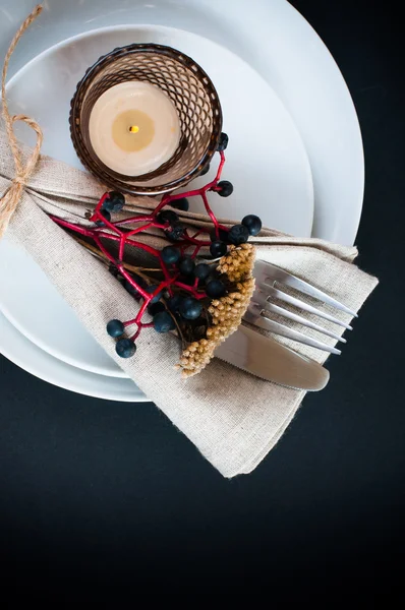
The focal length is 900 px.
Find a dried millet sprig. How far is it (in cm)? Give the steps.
Pixel: (223, 309)
Opposite edges: (190, 376), (252, 246)
Span in the image = √((252 − 190)² + (376 − 246)²) = 144 px
Physical span ≈ 6.6 cm
Distance from the camera = focal length × physical span ÷ span in the image = 900 × 6.6 ÷ 144 = 41.2 cm
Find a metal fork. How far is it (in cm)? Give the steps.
Pixel: (274, 290)
Opposite edges: (256, 286), (345, 340)
Span in the image = √((345 − 256)² + (340 − 286)²) = 104 px
Physical span ≈ 5.3 cm
Distance from the camera = focal length × physical span ÷ span in the image = 900 × 5.3 ÷ 104 = 45.9 cm
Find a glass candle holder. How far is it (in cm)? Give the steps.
Pixel: (179, 93)
Opposite edges: (108, 54), (197, 174)
Span in the image = √((197 − 108)² + (174 − 54)²) = 149 px
Physical span ≈ 7.4 cm
Distance from the camera = focal length × physical span ÷ span in the image = 900 × 7.4 ÷ 149 = 44.7 cm
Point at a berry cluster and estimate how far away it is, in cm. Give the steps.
Pixel: (173, 259)
Opposite edges: (122, 357), (226, 135)
Span in the image = √((226 − 122)² + (357 − 135)²) = 245 px
Physical span ≈ 11.7 cm
Distance from the camera = focal length × physical span ÷ span in the image = 900 × 11.7 ÷ 245 = 43.0 cm
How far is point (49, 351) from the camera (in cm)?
47.1
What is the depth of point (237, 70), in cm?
47.3
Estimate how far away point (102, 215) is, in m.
0.42
